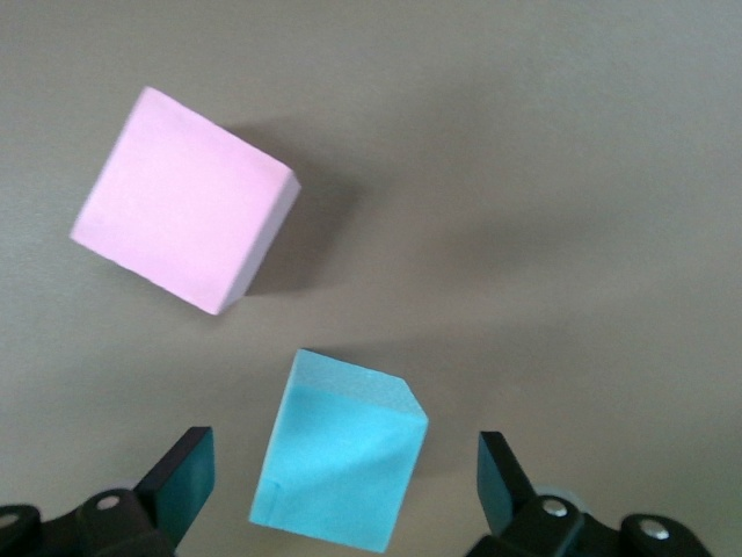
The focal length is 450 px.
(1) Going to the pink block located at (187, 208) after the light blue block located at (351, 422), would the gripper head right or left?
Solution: left
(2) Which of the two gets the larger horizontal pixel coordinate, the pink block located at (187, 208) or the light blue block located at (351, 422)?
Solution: the light blue block
